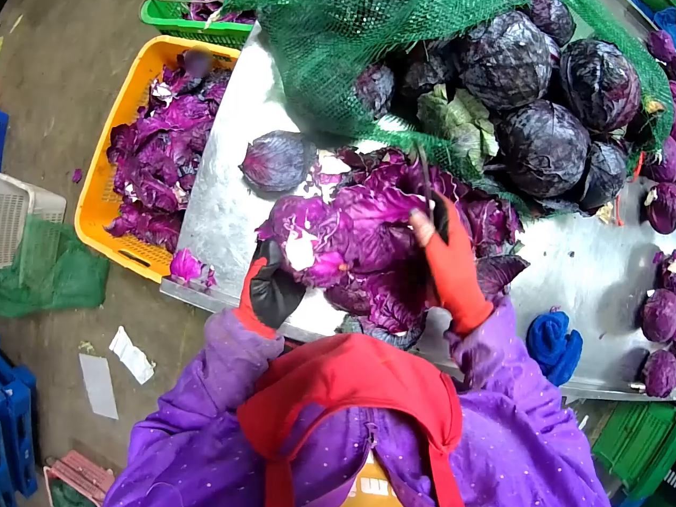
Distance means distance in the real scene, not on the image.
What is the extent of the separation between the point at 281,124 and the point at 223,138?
93 millimetres

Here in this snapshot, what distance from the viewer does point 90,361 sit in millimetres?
1111

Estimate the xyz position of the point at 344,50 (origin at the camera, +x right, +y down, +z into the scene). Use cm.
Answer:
(1.2, -22.8, 32.0)

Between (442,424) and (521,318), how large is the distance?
356mm

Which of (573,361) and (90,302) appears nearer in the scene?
(573,361)

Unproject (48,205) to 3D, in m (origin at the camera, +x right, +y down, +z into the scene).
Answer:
(-1.197, -0.190, 0.963)

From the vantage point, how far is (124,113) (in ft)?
2.171

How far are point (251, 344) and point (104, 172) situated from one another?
674mm

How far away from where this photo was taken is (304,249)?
0.330m

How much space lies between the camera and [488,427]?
0.245 m

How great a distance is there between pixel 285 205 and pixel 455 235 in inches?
7.49

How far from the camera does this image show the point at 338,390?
225 mm

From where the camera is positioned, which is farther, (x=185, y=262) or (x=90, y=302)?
(x=90, y=302)

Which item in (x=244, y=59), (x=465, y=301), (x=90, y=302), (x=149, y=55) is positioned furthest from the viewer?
(x=90, y=302)

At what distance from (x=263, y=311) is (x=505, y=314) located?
10.86 inches

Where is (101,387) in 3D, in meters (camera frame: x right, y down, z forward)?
(-1.053, 0.629, 1.119)

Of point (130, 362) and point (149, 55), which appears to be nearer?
point (149, 55)

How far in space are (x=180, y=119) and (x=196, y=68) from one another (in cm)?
14.5

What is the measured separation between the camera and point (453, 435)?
237 mm

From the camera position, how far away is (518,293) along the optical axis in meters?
0.510

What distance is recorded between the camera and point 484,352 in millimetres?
321

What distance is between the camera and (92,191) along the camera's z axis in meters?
0.660

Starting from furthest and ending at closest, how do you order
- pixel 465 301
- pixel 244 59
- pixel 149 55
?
pixel 149 55 > pixel 244 59 > pixel 465 301
